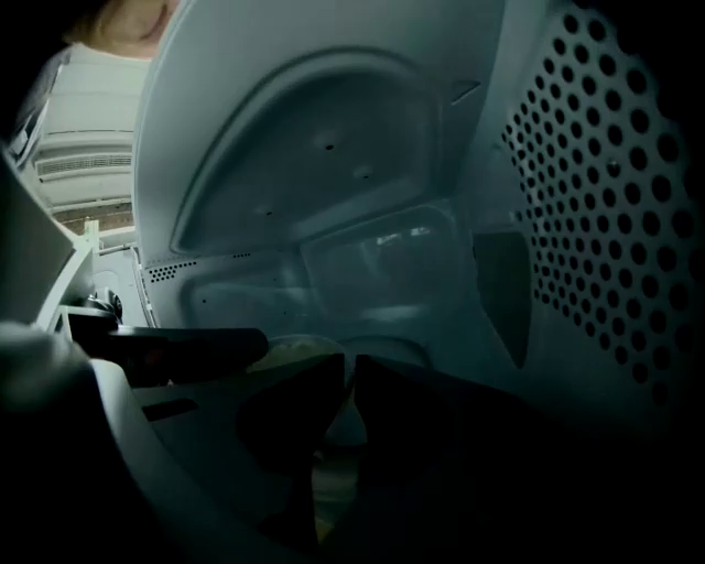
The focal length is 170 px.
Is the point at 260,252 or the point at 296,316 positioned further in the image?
the point at 296,316

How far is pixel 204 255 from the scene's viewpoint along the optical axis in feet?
0.576

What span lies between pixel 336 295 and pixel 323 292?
0.098ft

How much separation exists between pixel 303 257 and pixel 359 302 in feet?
0.475

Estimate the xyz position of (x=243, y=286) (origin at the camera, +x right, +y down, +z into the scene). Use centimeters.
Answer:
(-16.5, 1.9, 23.7)

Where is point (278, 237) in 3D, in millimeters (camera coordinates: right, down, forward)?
(-109, -58, 243)

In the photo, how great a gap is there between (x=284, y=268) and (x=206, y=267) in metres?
0.146

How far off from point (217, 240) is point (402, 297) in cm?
28.5

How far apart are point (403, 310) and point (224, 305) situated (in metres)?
0.279

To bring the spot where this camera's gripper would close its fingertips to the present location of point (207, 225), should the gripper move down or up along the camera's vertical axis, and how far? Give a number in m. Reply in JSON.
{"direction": "up", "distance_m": 0.105}

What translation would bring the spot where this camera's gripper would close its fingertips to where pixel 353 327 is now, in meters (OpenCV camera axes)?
(0.014, 0.044, 0.194)

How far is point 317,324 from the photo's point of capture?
1.074 feet

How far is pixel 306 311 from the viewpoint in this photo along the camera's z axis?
1.104 feet

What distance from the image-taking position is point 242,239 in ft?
0.652

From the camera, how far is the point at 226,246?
0.190 m

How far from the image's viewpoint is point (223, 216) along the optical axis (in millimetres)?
143

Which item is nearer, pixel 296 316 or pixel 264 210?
pixel 264 210

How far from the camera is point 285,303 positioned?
12.11 inches

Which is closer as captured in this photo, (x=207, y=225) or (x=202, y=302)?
(x=207, y=225)

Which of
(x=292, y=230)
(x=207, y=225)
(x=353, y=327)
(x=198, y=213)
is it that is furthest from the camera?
(x=353, y=327)

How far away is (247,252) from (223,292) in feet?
0.233

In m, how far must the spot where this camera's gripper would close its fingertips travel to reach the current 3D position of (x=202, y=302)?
0.192

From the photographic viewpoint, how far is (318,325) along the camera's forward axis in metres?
0.325

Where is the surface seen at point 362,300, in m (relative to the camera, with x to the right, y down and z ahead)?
(0.026, 0.047, 0.309)

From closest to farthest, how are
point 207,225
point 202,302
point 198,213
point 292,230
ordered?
1. point 198,213
2. point 207,225
3. point 202,302
4. point 292,230

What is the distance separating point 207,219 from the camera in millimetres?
134
